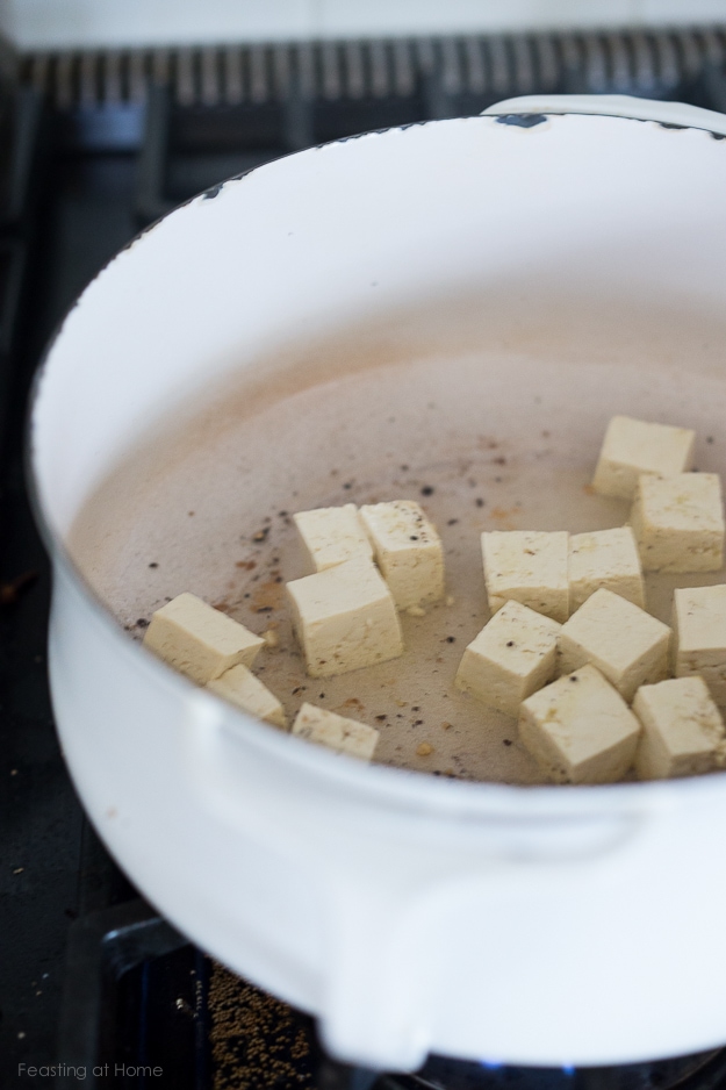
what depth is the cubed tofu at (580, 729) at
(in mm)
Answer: 298 mm
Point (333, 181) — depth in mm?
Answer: 337 mm
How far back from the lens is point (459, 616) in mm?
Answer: 349 mm
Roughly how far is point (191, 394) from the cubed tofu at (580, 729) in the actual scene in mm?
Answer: 121 mm
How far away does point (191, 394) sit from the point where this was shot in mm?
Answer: 353 mm
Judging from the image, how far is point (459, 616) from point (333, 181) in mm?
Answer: 101 mm
